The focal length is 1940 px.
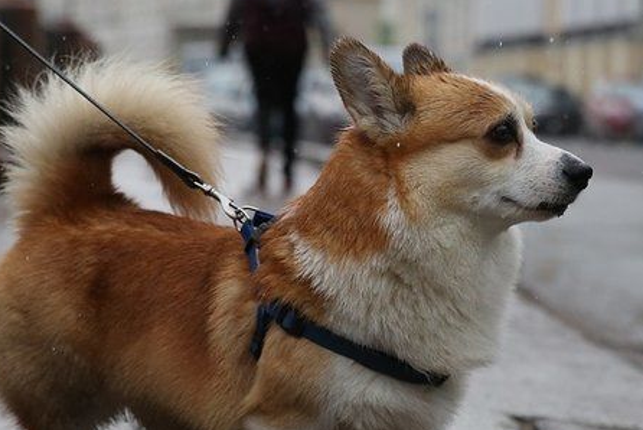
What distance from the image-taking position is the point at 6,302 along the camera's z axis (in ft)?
13.6

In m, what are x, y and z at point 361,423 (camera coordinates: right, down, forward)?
(0.08, 0.41, 3.77)

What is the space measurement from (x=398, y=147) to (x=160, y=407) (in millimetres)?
773

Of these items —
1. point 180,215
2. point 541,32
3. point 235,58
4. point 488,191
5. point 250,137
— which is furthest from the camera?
point 541,32

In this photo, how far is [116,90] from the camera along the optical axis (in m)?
4.27

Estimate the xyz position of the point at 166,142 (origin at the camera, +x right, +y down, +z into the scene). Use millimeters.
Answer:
(-344, -161, 4358)

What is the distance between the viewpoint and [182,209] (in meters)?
4.61

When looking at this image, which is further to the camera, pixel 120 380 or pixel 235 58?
pixel 235 58

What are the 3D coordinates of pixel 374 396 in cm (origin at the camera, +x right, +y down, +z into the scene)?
(10, 35, 374)

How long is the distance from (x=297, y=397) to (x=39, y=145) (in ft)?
3.08

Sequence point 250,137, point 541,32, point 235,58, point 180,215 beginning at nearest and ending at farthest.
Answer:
1. point 180,215
2. point 250,137
3. point 235,58
4. point 541,32

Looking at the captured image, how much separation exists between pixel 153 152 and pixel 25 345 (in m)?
0.53

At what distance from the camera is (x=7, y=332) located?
4.13 m

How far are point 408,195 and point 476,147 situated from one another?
0.52 feet

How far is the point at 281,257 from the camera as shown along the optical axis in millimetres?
3865

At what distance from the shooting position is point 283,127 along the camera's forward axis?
15.6m

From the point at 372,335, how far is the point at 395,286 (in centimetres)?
10

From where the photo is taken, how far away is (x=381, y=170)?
3754 mm

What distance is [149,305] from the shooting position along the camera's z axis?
4.06 metres

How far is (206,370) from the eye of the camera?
3936 mm

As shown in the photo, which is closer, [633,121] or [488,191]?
[488,191]

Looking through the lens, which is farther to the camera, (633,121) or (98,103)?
(633,121)

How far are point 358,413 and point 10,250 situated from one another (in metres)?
0.98
